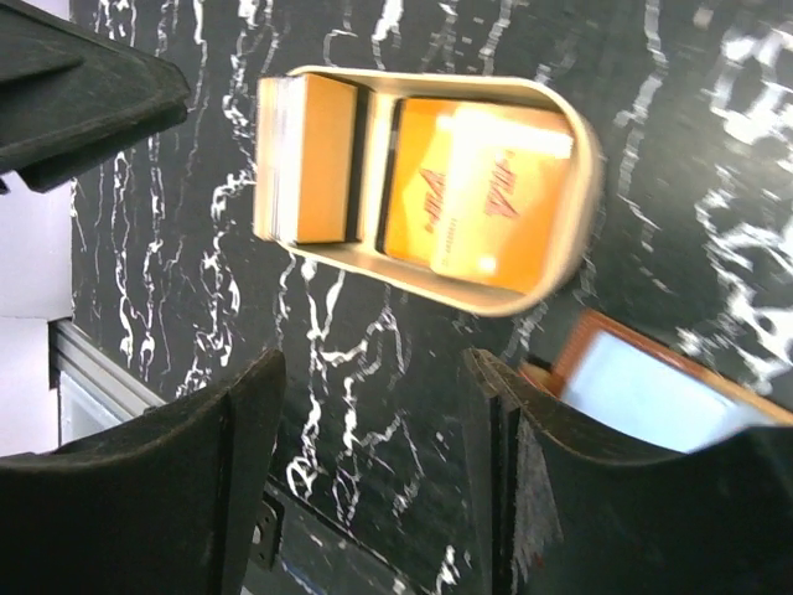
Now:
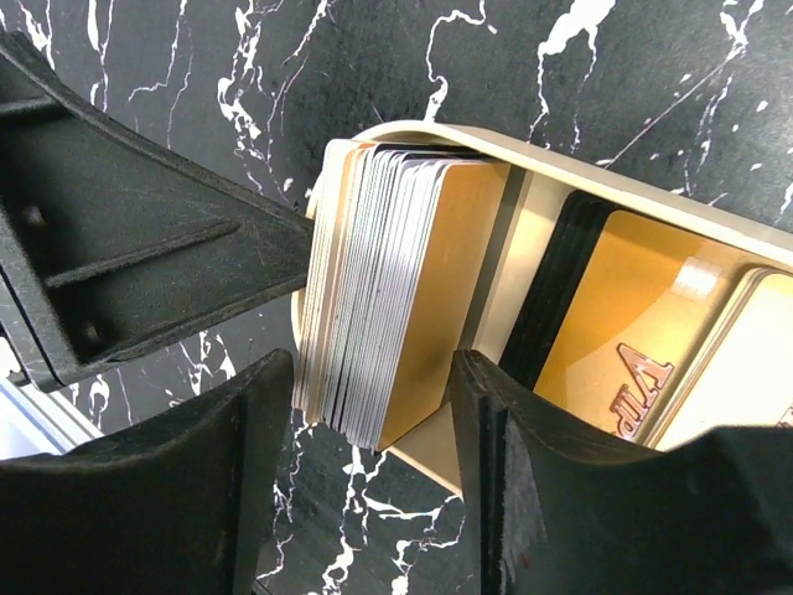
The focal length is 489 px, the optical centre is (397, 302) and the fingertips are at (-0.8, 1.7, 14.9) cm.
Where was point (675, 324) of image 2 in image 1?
[441, 149]
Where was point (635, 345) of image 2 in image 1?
[427, 167]
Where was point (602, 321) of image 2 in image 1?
[411, 159]
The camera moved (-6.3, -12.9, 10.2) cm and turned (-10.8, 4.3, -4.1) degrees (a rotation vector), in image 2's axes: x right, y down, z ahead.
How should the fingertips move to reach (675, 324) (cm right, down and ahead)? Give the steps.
Same point in image 1: (441, 149)
Lens distortion: small
With the camera's turn undone = (441, 149) rotated by (10.8, -4.3, 4.1) degrees = (421, 44)
Parallax in y = 44 - 324 = -280 px
Pixels from centre = 44 - 302 = -258 px
Depth = (focal length * move down - pixels from centre * move ahead) / parallax = (489 * (-12.9) - (-258) * 10.2) / (-280) = (-6308.1 - (-2631.6)) / (-280) = -3676.5 / (-280) = 13.1 cm
Right of the camera = (x - centre x) * depth / focal length = (675 - 397) * 13.1 / 489 = 7.4 cm
Down from the camera = (y - centre y) * depth / focal length = (324 - 302) * 13.1 / 489 = 0.6 cm
From the fingertips = (right, down, depth) - fingertips = (7.4, 0.6, 13.1) - (-0.8, 1.7, 14.9) = (8.2, -1.1, -1.8) cm
Would closing now pinch that exact spot? no
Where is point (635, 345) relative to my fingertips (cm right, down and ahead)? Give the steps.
Same point in image 1: (427, 167)
Lens distortion: small
With the camera's turn undone = (427, 167) rotated by (10.8, -4.3, 4.1) degrees = (405, 63)
Parallax in y = 63 - 345 = -282 px
Pixels from centre = 63 - 302 = -239 px
Depth = (focal length * move down - pixels from centre * move ahead) / parallax = (489 * (-12.9) - (-239) * 10.2) / (-282) = (-6308.1 - (-2437.8)) / (-282) = -3870.3 / (-282) = 13.7 cm
Right of the camera = (x - centre x) * depth / focal length = (635 - 397) * 13.7 / 489 = 6.7 cm
Down from the camera = (y - centre y) * depth / focal length = (345 - 302) * 13.7 / 489 = 1.2 cm
From the fingertips = (right, down, depth) - fingertips = (6.7, 1.2, 13.7) - (-0.8, 1.7, 14.9) = (7.5, -0.5, -1.2) cm
Would closing now pinch that exact spot? no
